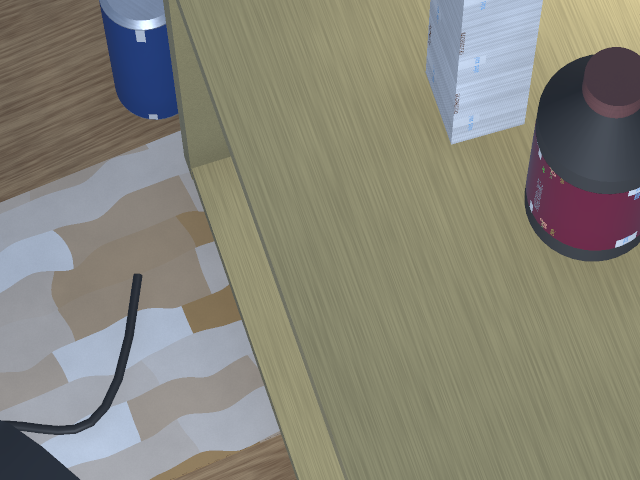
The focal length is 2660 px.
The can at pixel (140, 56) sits 5.2 ft from the camera.
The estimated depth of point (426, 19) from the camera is 4.5 ft.
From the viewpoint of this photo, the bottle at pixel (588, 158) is 4.0 ft away.
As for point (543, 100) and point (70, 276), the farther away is point (70, 276).
